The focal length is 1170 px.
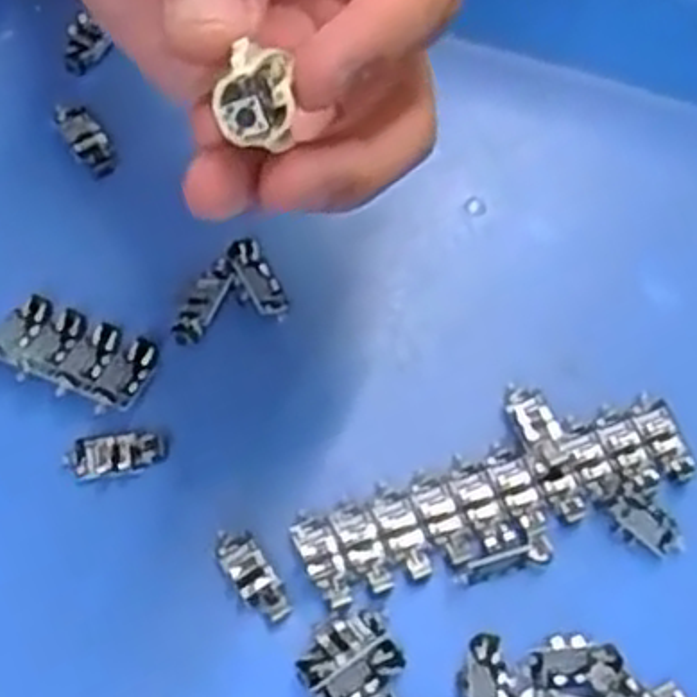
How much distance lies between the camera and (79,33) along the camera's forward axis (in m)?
0.359

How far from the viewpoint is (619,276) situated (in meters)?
0.352

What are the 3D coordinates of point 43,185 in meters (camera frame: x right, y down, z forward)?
(-0.090, -0.048, 0.343)

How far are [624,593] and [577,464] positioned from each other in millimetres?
35

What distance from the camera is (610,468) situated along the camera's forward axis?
316 mm

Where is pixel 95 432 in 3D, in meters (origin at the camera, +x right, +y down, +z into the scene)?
(-0.068, 0.022, 0.312)

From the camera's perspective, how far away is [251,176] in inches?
8.46

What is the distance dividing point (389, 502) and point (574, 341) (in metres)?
0.076

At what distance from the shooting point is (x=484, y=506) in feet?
1.007

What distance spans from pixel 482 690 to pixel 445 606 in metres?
0.022

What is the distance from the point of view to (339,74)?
0.678ft

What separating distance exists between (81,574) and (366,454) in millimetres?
81

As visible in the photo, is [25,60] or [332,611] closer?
[332,611]

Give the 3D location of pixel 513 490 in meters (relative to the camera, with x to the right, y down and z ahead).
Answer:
(0.043, 0.037, 0.310)

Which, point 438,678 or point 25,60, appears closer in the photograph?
point 438,678

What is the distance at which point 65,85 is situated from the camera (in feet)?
1.168

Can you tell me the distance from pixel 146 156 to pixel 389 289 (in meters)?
0.083

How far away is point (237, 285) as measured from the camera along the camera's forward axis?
1.071 feet

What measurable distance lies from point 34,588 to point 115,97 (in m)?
0.148

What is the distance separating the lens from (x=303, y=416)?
314 millimetres
